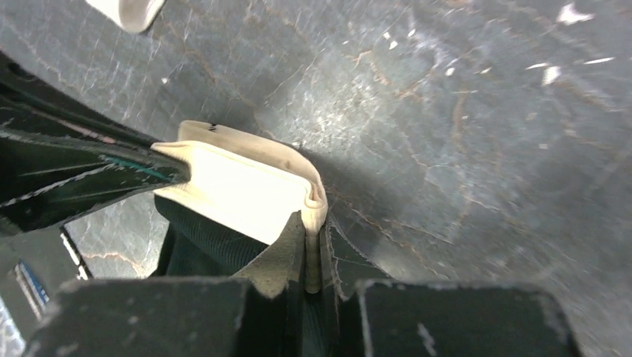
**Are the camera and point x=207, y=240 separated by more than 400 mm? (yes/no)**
No.

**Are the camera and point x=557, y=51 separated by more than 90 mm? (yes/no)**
Yes.

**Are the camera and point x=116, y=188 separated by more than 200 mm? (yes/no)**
No.

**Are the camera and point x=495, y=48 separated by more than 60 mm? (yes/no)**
Yes.

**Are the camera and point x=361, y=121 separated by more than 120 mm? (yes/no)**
Yes.

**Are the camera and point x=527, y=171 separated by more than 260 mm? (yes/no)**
No.

